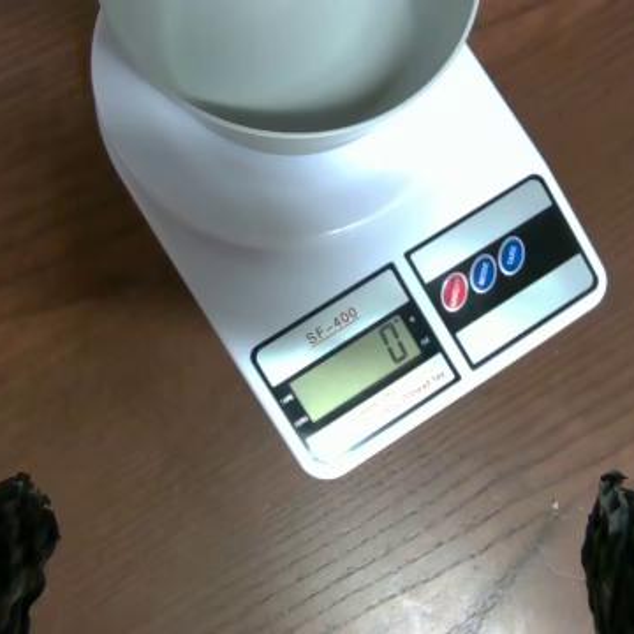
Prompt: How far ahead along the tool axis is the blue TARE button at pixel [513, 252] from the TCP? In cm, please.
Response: 15.3 centimetres

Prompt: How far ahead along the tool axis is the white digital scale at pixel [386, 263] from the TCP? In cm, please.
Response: 14.4 centimetres

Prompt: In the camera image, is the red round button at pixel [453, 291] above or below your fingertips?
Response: above

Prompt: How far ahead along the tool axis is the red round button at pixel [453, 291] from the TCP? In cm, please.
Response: 14.3 centimetres

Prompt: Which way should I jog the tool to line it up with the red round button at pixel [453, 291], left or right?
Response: right

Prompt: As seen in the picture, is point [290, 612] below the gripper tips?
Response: yes

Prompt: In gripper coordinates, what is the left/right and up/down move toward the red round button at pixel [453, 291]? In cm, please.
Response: right by 5.3 centimetres, then down by 2.0 centimetres

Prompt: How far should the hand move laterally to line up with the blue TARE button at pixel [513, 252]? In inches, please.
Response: right by 3.1 inches

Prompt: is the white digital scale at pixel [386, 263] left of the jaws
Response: no

